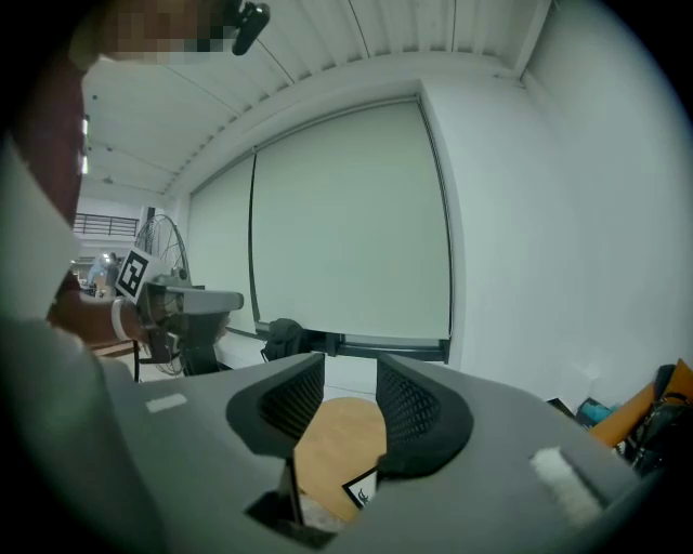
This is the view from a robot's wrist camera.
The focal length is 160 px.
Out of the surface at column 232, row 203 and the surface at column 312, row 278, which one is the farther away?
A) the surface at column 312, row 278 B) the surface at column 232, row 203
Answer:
B)
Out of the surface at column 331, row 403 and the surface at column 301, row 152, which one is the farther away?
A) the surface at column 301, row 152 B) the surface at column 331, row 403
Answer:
A)
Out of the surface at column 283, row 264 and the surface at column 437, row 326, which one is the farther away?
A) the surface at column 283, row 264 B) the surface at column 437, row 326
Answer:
A)
